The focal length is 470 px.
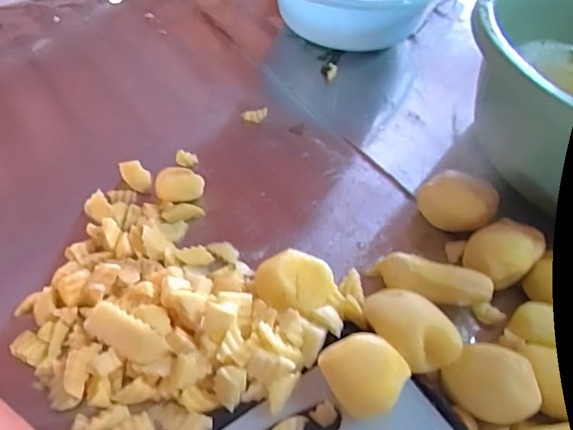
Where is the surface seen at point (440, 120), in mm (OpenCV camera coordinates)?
(199, -122, 610)

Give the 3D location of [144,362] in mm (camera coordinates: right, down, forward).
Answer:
(-111, 114, 368)

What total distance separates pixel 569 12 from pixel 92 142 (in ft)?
7.224

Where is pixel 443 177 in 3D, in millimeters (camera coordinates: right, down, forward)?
(153, -36, 460)

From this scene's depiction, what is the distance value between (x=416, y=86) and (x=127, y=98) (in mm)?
1776

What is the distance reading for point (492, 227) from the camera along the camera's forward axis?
0.440 metres

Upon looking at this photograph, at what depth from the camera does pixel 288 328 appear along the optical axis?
0.376 meters

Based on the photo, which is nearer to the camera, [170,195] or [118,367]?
[118,367]

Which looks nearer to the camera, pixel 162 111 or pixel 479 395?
pixel 479 395

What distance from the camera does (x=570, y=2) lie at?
0.568 m

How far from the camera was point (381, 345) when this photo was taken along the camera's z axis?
34.5cm

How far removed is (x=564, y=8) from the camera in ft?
1.890

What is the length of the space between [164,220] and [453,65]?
481mm

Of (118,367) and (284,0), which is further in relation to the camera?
(284,0)

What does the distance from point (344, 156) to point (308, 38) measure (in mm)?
228

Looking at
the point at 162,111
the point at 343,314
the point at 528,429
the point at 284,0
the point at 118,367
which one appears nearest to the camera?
the point at 528,429

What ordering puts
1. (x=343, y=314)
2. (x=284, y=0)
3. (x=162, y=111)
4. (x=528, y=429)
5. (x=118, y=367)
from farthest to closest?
(x=162, y=111)
(x=284, y=0)
(x=343, y=314)
(x=118, y=367)
(x=528, y=429)

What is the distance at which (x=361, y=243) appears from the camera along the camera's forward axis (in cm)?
47.7

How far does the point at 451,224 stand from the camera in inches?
18.65

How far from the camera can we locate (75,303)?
0.400 m

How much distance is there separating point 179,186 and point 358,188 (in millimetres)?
195

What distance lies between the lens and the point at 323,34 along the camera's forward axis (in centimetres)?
65.9

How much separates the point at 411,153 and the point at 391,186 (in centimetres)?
7.0
